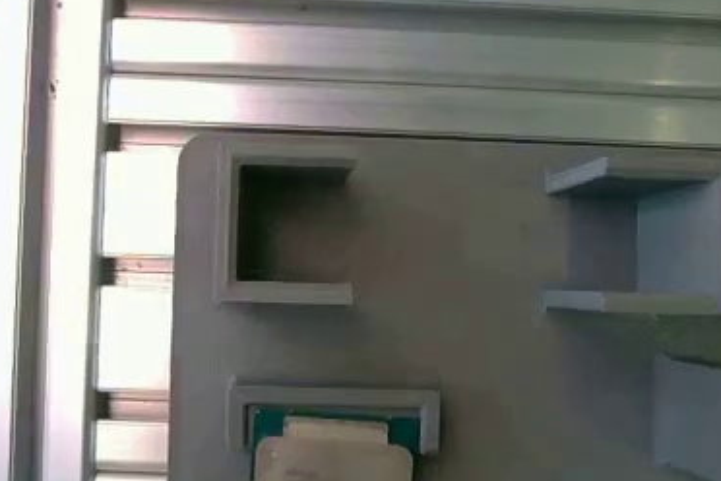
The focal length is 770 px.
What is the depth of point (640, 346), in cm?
22.5
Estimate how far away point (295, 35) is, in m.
0.231
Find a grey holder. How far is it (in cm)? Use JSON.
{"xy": [652, 222], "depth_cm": 21.7}
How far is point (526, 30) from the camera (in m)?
0.232
